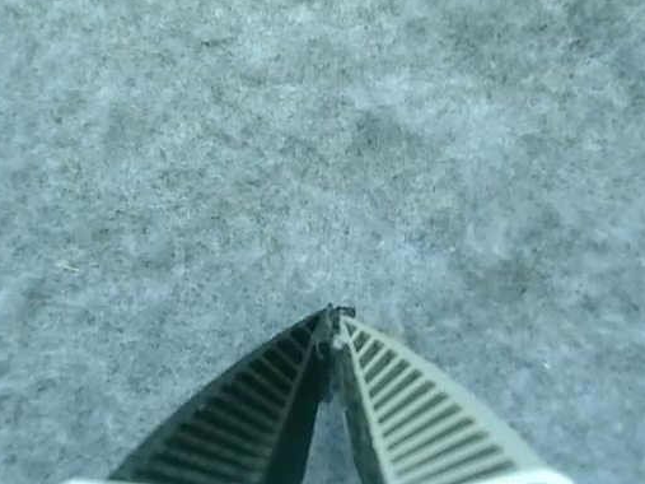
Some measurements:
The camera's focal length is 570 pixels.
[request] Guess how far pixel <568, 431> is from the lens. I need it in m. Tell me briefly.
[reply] Pixel <568, 431> lies at roughly 0.130 m from the camera.
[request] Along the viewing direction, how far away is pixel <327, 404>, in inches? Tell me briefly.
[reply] The distance between the lens and pixel <327, 404> is 5.5 in.
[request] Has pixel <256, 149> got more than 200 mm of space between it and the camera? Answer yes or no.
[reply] no
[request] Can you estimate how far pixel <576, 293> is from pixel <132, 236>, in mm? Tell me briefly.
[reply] From pixel <132, 236> to pixel <576, 293> it is 110 mm.
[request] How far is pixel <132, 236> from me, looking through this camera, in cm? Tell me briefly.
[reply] The depth of pixel <132, 236> is 15.0 cm.
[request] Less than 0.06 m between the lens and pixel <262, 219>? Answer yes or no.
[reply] no
